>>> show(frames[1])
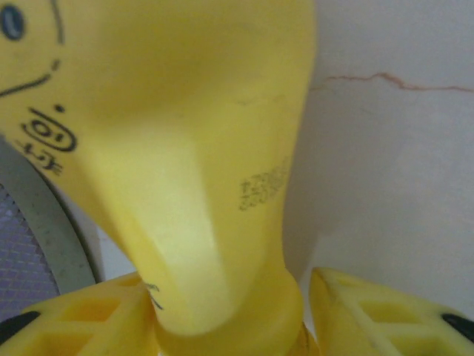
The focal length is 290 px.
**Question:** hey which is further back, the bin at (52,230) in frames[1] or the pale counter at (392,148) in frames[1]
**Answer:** bin

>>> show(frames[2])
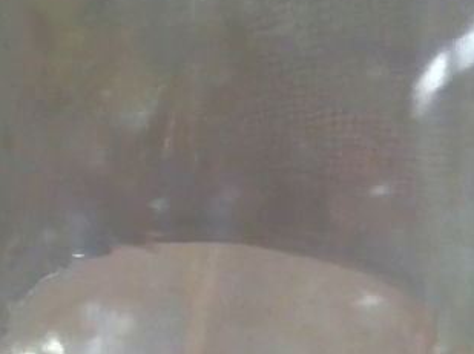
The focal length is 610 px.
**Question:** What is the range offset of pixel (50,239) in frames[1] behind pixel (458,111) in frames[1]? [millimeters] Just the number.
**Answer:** 46

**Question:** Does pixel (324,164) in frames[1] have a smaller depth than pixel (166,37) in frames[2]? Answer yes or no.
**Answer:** yes

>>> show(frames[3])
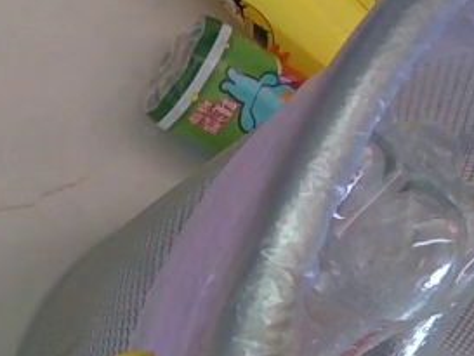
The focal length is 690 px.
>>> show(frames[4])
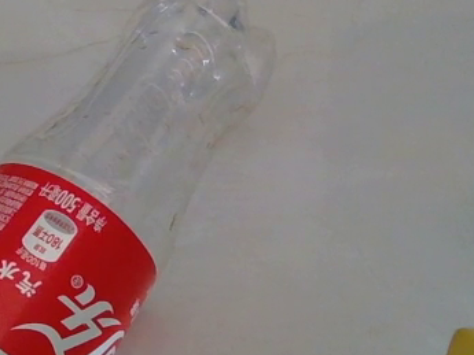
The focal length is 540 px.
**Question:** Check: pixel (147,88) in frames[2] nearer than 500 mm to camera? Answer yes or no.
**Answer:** yes

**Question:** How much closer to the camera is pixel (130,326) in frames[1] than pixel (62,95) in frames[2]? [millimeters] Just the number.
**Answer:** 179

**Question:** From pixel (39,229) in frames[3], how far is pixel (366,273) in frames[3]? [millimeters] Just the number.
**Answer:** 184

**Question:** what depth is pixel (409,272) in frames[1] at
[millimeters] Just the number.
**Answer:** 88

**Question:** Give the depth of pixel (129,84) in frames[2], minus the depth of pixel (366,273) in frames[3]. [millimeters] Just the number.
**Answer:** 35

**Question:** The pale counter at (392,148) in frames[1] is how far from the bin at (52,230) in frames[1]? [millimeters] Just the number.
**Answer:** 134

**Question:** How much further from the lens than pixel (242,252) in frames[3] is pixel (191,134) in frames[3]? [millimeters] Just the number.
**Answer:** 271

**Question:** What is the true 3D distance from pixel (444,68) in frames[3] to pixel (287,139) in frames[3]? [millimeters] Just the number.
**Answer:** 122

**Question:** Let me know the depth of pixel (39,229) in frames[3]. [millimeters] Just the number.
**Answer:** 334

